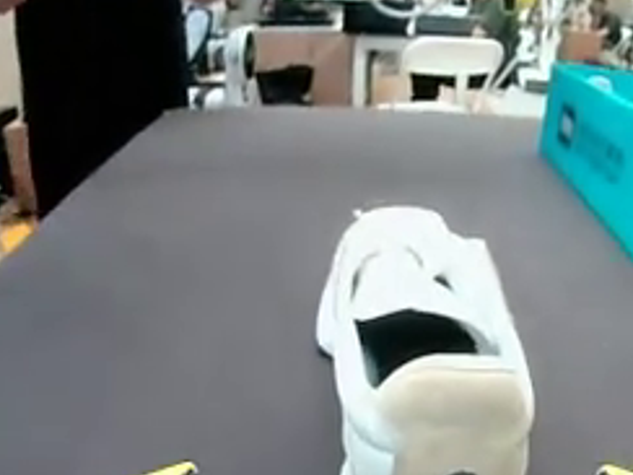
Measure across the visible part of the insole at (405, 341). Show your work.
Real size ≈ 4.2 cm
Edge pixels: (365, 355), (459, 324)
Size in the image = √((459 − 365)² + (355 − 324)²) = 99 px
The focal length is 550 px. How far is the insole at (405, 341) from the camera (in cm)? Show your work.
Depth = focal length × real size / size in the image = 550 × 4.2 / 99 = 23.3 cm
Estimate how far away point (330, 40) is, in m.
2.46
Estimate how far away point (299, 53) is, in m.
2.50
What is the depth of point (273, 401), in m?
0.33
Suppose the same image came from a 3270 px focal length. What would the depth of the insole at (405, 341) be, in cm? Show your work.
Depth = focal length × real size / size in the image = 3270 × 4.2 / 99 = 138.7 cm
